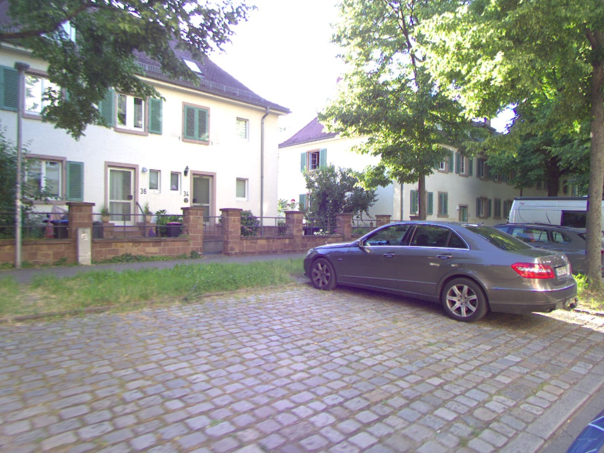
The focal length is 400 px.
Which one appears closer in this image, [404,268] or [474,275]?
[474,275]

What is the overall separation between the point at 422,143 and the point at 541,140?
12.3 m

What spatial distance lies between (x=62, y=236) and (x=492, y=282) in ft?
34.0

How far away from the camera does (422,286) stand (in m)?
6.75

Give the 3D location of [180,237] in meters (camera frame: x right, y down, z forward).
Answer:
(-3.75, 0.33, 12.24)

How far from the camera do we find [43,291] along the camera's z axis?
6605mm

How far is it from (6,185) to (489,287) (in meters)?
10.9

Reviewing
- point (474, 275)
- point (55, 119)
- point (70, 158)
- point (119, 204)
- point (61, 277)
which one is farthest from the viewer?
point (119, 204)

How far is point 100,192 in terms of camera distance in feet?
47.0

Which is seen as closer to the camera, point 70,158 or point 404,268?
point 404,268

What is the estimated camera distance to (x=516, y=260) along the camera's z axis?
18.9 feet

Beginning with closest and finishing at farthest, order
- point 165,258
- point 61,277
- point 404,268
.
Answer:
point 404,268, point 61,277, point 165,258

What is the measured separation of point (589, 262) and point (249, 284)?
688 cm

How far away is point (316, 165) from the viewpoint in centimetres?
2795

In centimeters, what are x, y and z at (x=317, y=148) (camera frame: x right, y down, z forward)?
(98, -500, 2724)

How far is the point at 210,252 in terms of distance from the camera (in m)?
13.8

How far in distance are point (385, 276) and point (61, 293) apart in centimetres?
538

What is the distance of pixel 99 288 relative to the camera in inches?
250

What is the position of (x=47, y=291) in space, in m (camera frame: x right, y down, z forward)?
(-4.29, 1.05, 6.56)

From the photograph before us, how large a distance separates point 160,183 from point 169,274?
8.73 m

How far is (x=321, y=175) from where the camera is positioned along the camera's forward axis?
2191 cm

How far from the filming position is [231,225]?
13.6 meters

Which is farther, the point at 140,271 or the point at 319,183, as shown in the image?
the point at 319,183
